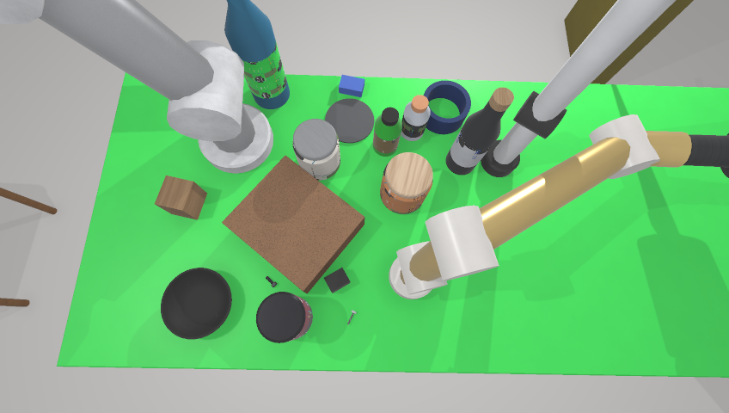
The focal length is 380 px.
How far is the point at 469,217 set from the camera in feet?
1.306

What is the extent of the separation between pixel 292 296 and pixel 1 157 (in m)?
1.896

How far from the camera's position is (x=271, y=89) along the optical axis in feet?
2.378

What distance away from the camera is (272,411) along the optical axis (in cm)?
141.9

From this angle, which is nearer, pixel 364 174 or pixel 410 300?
pixel 410 300

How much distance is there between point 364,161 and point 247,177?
0.766 ft

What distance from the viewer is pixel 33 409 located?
4.599 feet

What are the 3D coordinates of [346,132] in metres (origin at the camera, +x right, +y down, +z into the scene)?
(-0.038, -0.151, 0.773)

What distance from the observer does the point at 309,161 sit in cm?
66.2

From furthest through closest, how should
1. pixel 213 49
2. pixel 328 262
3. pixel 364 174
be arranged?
pixel 364 174, pixel 328 262, pixel 213 49

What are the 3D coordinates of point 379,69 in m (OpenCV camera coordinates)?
(0.074, -0.673, 1.865)

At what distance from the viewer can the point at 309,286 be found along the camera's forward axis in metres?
0.647

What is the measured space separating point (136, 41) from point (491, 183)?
2.039 ft

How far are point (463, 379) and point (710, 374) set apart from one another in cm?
91.7

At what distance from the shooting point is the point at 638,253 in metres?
0.720

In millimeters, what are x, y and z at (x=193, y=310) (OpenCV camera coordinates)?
(-299, 181, 666)

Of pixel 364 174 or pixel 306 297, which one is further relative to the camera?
pixel 364 174

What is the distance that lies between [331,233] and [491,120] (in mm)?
316

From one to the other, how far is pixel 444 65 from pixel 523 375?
1427 millimetres

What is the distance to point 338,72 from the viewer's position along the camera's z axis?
185.3cm

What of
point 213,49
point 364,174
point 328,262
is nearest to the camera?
point 213,49

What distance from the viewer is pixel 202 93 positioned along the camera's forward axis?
54.5 cm

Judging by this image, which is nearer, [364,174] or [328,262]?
[328,262]
